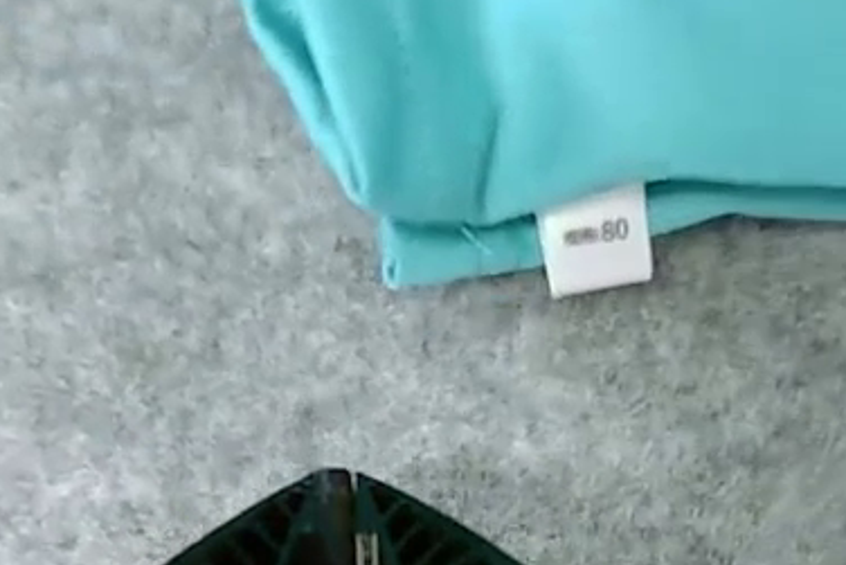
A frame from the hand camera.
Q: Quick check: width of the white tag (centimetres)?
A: 1.5 cm
